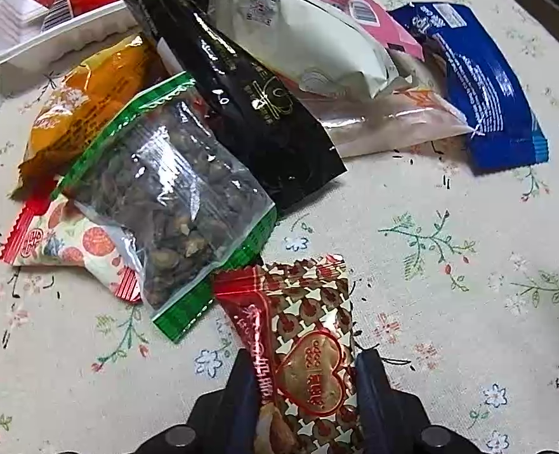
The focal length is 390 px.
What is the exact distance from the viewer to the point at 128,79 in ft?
0.596

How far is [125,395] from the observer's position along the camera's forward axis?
12.3 cm

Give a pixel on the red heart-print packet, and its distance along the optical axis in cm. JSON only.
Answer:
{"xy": [307, 364], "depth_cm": 11.1}

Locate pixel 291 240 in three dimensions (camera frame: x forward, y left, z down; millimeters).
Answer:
(157, -5, 5)

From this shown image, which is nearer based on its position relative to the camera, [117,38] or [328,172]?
[328,172]

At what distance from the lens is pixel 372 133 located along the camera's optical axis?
174 millimetres

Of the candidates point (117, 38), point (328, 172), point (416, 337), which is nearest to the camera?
point (416, 337)

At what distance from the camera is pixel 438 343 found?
135 mm

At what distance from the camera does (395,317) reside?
0.141 m

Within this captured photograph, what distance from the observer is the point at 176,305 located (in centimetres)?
13.2

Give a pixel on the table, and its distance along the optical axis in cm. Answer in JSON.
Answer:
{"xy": [446, 269], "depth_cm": 15.1}

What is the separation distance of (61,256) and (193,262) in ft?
0.184

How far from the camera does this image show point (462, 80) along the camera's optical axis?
18.7 centimetres

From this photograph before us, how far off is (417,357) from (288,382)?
0.177ft

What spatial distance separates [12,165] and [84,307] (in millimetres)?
102

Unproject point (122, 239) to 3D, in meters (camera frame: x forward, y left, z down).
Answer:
(0.137, 0.058, 0.004)

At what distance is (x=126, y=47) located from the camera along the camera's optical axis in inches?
7.04

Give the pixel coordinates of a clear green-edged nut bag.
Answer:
[179,192]

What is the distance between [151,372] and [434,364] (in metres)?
0.104

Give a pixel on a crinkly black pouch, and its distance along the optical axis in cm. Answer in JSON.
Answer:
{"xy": [236, 90], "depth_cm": 14.4}

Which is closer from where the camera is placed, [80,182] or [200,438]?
[200,438]
